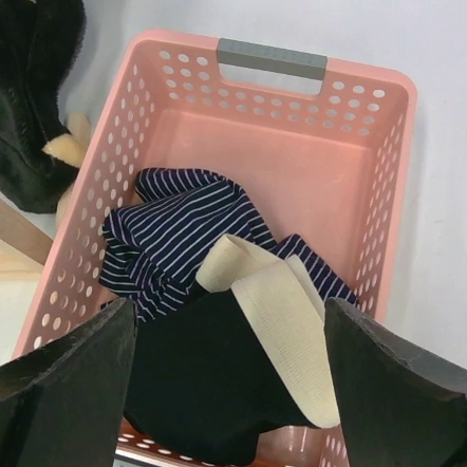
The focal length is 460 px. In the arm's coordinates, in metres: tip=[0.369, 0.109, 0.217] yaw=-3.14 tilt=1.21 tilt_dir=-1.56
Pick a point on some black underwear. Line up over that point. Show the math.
Black underwear: pixel (210, 380)
Spot straight below the gripper: (238, 347)
Offset right in the image: about -0.016 m
Offset up in the image: about -0.017 m
Image right, in the arm's axes = (cos(yaw), sin(yaw)) = (cos(-3.14), sin(-3.14)) = (-1.000, -0.002)
Image up, in the arm's axes = (-sin(yaw), cos(yaw)) = (0.002, -1.000)
Move = offset right * image right + offset up * image up = -0.016 * (-1.000, -0.002) + (-0.017) * (0.002, -1.000) = (0.016, 0.017) m
Target = tip + move = (0.369, 0.109) + (0.016, 0.017) = (0.385, 0.126) m
Distance to move = sqrt(0.016^2 + 0.017^2) = 0.023 m
Already lined up (within 0.02 m)? 0.023 >= 0.02, so no
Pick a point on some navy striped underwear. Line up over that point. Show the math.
Navy striped underwear: pixel (173, 238)
Spot straight below the gripper: (238, 347)
Offset right in the image: about -0.044 m
Offset up in the image: about 0.077 m
Image right, in the arm's axes = (cos(yaw), sin(yaw)) = (cos(-3.14), sin(-3.14)) = (-1.000, -0.002)
Image up, in the arm's axes = (-sin(yaw), cos(yaw)) = (0.002, -1.000)
Move = offset right * image right + offset up * image up = -0.044 * (-1.000, -0.002) + 0.077 * (0.002, -1.000) = (0.044, -0.077) m
Target = tip + move = (0.369, 0.109) + (0.044, -0.077) = (0.413, 0.032) m
Distance to move = sqrt(0.044^2 + (-0.077)^2) = 0.089 m
Already lined up (within 0.02 m)? 0.089 >= 0.02, so no
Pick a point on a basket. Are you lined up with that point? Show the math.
Basket: pixel (390, 169)
Spot straight below the gripper: (238, 347)
Offset right in the image: about 0.106 m
Offset up in the image: about 0.125 m
Image right, in the arm's axes = (cos(yaw), sin(yaw)) = (cos(-3.14), sin(-3.14)) = (-1.000, -0.002)
Image up, in the arm's axes = (-sin(yaw), cos(yaw)) = (0.002, -1.000)
Move = offset right * image right + offset up * image up = 0.106 * (-1.000, -0.002) + 0.125 * (0.002, -1.000) = (-0.106, -0.125) m
Target = tip + move = (0.369, 0.109) + (-0.106, -0.125) = (0.263, -0.016) m
Distance to move = sqrt((-0.106)^2 + (-0.125)^2) = 0.164 m
Lined up (within 0.02 m)? 0.164 >= 0.02, so no
